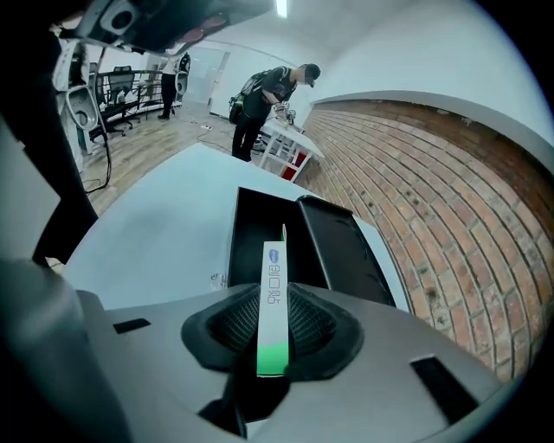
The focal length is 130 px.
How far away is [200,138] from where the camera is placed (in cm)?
184.0

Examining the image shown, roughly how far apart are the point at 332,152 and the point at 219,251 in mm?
1370

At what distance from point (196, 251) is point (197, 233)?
2.7cm

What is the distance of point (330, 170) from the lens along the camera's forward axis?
3.605 ft

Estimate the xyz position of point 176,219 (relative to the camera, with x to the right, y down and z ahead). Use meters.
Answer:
(-0.140, 0.000, 0.157)

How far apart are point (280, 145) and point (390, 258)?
3.967 feet

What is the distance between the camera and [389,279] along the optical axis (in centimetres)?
31.5

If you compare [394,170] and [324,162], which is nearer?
[394,170]

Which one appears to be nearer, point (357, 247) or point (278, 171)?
point (357, 247)

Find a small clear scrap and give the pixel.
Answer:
(215, 280)

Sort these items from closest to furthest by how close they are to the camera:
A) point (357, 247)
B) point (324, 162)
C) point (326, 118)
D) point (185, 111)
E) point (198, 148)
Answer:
1. point (357, 247)
2. point (198, 148)
3. point (324, 162)
4. point (326, 118)
5. point (185, 111)

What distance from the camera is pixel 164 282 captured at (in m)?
0.11

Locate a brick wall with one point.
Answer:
(433, 189)

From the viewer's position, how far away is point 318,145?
1.52 m

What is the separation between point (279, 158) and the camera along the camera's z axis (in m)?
1.14

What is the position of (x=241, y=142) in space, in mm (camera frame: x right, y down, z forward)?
(-457, -999, 1521)

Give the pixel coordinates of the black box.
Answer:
(259, 229)

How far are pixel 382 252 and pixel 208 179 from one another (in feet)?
1.91

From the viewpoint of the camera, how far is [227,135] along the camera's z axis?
7.787ft

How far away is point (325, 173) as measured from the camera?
116.9 cm
